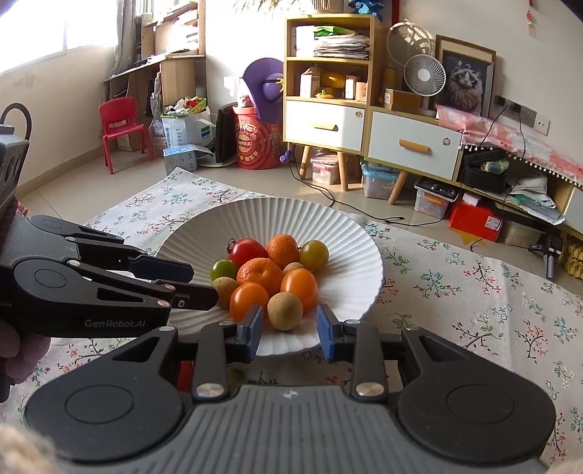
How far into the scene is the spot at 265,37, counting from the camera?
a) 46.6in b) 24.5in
a)
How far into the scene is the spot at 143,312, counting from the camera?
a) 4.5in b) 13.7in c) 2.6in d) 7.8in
a)
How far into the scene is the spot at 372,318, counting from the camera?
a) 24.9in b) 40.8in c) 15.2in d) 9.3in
d)
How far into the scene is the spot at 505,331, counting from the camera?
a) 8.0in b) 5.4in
a)
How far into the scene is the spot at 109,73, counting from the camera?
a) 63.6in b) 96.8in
a)
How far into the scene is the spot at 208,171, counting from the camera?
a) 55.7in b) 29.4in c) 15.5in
a)
